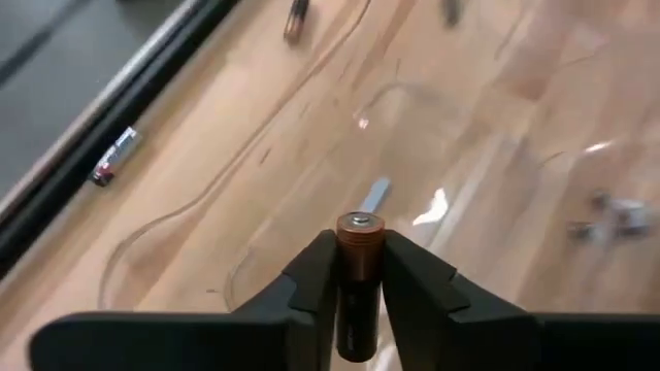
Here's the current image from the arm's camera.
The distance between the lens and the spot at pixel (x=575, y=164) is 255 mm.
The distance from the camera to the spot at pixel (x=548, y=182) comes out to 252 mm.
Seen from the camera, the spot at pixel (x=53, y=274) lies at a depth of 238 mm.
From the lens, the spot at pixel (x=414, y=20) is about 298 mm away.
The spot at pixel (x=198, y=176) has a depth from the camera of 258 mm.
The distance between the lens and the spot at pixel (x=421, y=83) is 279 mm.
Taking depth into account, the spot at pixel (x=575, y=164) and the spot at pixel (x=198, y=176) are 292 mm apart.
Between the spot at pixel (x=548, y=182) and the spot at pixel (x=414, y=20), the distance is 179 mm.
